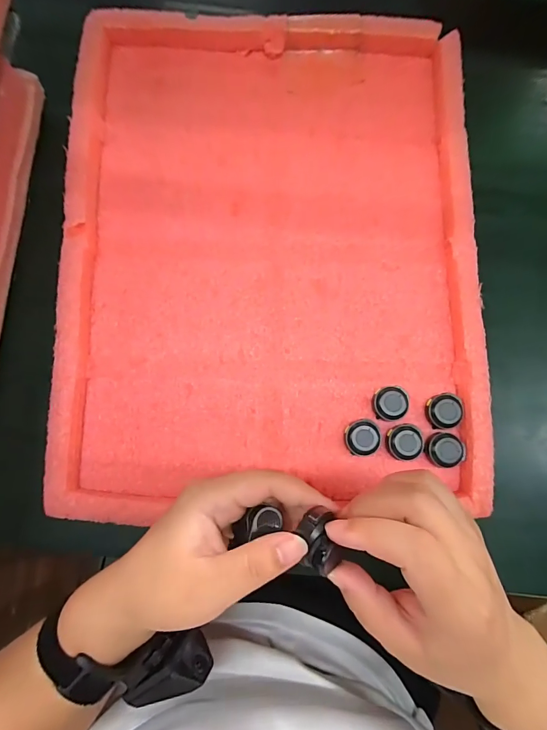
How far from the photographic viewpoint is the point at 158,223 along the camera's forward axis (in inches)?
13.13

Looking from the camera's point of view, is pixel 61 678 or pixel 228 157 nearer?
pixel 61 678

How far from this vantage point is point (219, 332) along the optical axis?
32.1 centimetres

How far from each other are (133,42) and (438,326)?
0.393 meters

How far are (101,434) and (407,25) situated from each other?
1.566ft

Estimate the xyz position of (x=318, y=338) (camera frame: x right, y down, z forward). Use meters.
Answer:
(0.041, -0.023, 0.323)

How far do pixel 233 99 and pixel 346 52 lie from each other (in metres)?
0.123

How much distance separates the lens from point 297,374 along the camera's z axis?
31.7 cm

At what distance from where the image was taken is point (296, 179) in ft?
1.121

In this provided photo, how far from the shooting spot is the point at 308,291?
33.0 cm

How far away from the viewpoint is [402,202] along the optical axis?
0.342 m

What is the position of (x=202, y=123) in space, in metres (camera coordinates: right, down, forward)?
(-0.067, -0.230, 0.349)

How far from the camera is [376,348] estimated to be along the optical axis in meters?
0.322

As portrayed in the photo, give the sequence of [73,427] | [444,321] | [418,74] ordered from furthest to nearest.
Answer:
[418,74] > [444,321] > [73,427]

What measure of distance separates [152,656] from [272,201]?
36.9cm

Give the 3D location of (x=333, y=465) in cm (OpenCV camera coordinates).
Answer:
(5.2, 8.7, 30.4)

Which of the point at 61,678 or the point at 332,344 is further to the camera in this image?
the point at 332,344

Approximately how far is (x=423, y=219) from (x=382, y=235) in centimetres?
4.2

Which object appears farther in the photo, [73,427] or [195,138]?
[195,138]

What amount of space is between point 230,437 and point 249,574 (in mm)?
143

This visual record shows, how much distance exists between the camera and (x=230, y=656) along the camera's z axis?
0.271 meters

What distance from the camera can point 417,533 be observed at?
157mm

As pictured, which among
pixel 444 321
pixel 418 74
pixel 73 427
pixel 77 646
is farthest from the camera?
pixel 418 74
